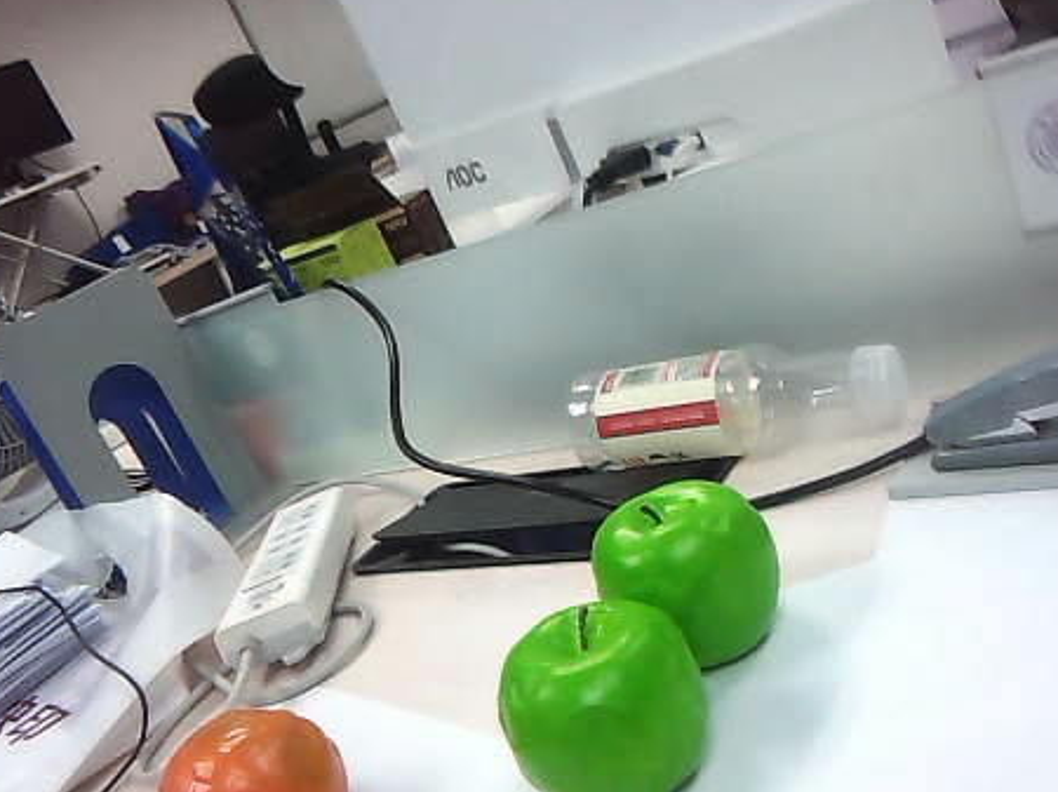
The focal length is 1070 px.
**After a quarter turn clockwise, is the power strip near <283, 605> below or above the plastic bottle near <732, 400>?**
above

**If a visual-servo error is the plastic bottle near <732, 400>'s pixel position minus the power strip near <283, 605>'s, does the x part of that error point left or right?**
right

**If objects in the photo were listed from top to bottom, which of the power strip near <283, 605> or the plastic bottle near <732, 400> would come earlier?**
the plastic bottle

